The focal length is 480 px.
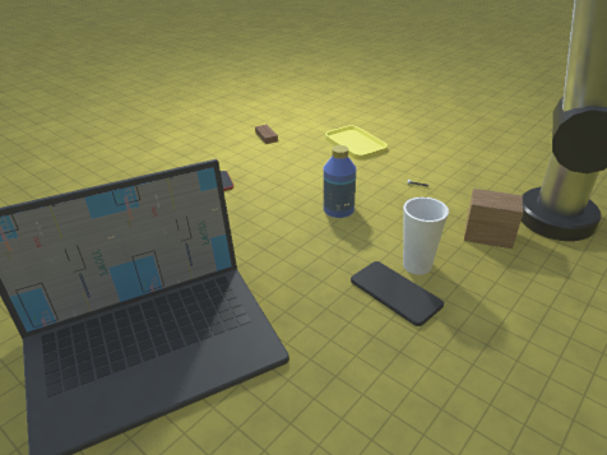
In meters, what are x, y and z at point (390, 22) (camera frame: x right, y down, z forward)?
(0.396, -0.925, 2.175)

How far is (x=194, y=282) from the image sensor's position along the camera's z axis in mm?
765

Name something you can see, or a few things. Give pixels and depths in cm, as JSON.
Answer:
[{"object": "tray", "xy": [356, 142], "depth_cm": 118.1}, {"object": "cup", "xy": [422, 232], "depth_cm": 72.4}, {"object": "laptop", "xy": [124, 303], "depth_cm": 72.8}, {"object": "bottle", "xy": [339, 184], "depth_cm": 87.9}]

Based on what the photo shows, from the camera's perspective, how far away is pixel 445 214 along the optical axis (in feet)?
2.370

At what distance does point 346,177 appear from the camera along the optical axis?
2.864ft

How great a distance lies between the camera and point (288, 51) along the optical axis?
1.816 meters

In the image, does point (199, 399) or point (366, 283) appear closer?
point (199, 399)

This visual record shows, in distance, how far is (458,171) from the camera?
1060 mm

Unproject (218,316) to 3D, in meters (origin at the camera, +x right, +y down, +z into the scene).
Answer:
(-0.122, 0.129, 0.704)

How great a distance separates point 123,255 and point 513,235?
627mm

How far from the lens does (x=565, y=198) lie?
82.7 centimetres

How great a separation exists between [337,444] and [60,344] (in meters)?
0.396

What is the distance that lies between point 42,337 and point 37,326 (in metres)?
0.016

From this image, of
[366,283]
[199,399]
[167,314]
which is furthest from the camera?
[366,283]

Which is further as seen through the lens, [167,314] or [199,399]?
[167,314]

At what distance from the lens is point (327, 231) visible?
0.888 meters

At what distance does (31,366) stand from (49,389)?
0.053 meters

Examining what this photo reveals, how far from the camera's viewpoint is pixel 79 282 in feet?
2.241
